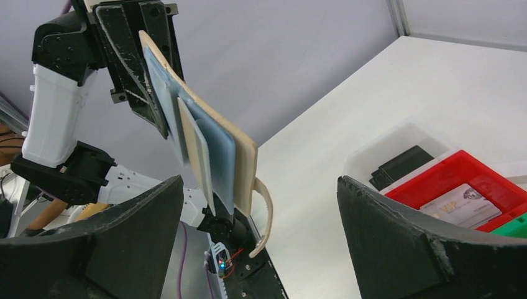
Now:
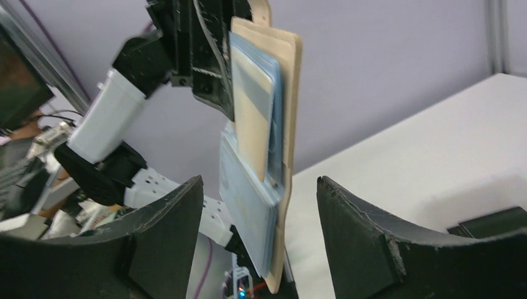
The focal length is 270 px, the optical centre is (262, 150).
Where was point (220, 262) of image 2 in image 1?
[198, 246]
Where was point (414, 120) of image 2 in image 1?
[342, 87]
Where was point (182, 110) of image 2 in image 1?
[131, 116]
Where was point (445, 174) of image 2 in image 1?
[369, 130]
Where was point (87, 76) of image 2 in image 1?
[24, 100]
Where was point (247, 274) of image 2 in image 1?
[223, 248]
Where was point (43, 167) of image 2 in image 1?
[3, 199]
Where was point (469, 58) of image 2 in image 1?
[378, 26]
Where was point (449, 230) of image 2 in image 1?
[372, 174]
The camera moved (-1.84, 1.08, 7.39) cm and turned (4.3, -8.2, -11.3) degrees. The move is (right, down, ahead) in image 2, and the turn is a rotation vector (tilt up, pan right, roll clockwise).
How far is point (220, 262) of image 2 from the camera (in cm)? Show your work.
Match in image 1: (198, 246)
Lens distortion: small
Without the rotation = (198, 246) rotated by (-4.3, 8.2, 11.3) degrees = (217, 255)
Disparity in y = 255 − 262 = -7 px, too small to triangulate
Estimated depth ≈ 63.6 cm
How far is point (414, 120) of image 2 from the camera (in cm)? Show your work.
Match in image 1: (342, 87)
Lens distortion: small
Without the rotation = (342, 87) rotated by (-4.3, 8.2, 11.3) degrees = (394, 126)
Disparity in x = 394 − 414 = -20 px
Pixels from centre = 394 − 262 = 132 px
Depth = (focal length × move right − pixels from centre × move ahead) / disparity = (270 × (-1.84) − 132 × 7.39) / (-20) = (-496.8 − 975.48) / (-20) = -1472.28 / (-20) = 73.6 cm
